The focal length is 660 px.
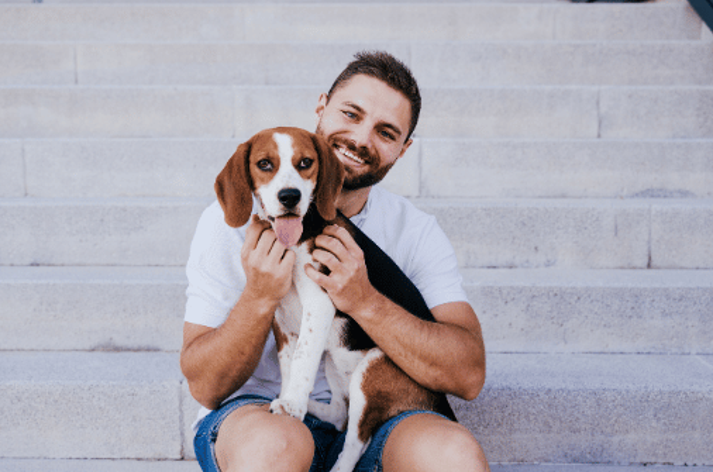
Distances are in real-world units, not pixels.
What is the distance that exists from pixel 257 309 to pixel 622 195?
2.42 metres

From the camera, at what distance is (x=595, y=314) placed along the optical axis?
2805 millimetres

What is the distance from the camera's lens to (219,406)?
74.8 inches

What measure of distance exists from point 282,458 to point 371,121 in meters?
1.03

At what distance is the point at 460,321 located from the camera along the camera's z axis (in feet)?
6.60

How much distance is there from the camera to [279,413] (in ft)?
5.68

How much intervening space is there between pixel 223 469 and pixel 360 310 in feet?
1.86

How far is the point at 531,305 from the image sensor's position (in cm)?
281

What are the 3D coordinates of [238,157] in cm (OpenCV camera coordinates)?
(-32, -21, 177)

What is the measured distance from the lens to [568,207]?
310 centimetres

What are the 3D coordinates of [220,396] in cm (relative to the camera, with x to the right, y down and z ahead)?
(-39, 46, 187)

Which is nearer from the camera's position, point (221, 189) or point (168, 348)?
point (221, 189)

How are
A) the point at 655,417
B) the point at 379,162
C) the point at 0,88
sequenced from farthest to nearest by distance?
the point at 0,88 > the point at 655,417 > the point at 379,162

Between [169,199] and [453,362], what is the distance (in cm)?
192

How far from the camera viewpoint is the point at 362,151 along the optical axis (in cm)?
203

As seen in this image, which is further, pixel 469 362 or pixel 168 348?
pixel 168 348

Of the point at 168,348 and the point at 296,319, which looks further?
the point at 168,348

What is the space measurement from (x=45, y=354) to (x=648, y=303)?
254 centimetres

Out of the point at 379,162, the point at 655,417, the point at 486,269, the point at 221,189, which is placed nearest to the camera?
the point at 221,189

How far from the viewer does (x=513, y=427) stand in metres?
2.46

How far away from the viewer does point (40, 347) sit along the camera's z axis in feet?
9.04

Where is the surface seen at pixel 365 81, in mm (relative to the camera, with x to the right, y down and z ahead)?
(28, -488, 2054)

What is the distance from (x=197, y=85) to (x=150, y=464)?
2437 mm
